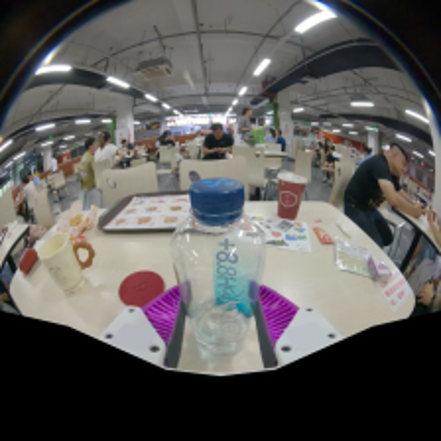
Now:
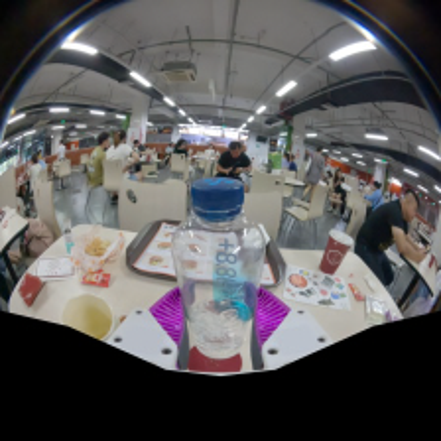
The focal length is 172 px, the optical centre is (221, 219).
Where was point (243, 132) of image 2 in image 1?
[230, 116]
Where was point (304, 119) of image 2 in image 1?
[288, 94]
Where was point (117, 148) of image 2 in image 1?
[103, 149]
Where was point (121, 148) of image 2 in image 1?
[107, 149]
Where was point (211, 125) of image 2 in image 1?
[198, 113]
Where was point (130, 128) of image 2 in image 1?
[118, 130]
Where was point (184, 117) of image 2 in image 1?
[169, 110]
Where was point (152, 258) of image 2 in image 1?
[119, 220]
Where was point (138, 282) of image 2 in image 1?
[104, 238]
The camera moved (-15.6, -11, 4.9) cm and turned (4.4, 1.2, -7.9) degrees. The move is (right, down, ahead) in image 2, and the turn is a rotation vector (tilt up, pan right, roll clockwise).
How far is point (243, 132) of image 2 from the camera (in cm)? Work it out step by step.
In image 1: (230, 116)
Lens distortion: too large to triangulate
Depth by eye: about 668.0 cm
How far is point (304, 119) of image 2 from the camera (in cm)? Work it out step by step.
In image 1: (288, 94)
Lens distortion: too large to triangulate
Depth by eye: about 532.6 cm
